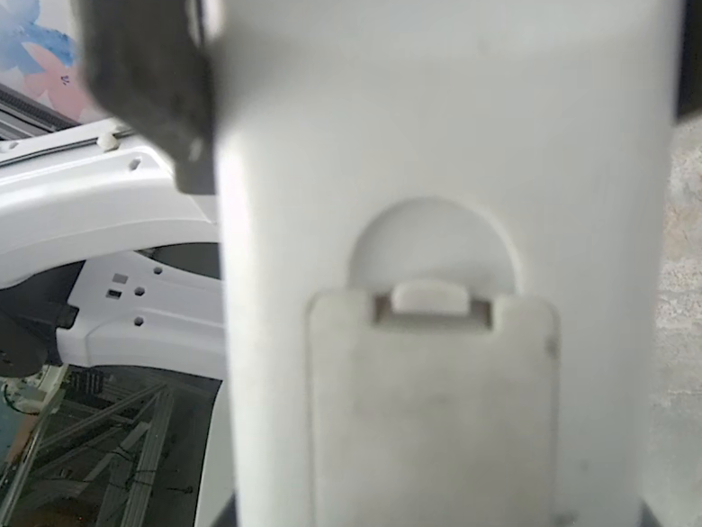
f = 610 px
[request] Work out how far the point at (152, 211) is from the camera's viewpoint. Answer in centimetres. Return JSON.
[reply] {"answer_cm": 29.5}
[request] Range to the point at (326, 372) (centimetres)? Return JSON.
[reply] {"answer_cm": 6.3}
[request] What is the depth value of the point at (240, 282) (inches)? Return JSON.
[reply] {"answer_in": 2.5}
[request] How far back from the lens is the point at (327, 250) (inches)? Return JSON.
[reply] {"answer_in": 2.3}
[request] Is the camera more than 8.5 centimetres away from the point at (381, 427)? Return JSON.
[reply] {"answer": false}
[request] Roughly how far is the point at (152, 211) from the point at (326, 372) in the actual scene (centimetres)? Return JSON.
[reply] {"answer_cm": 25.1}
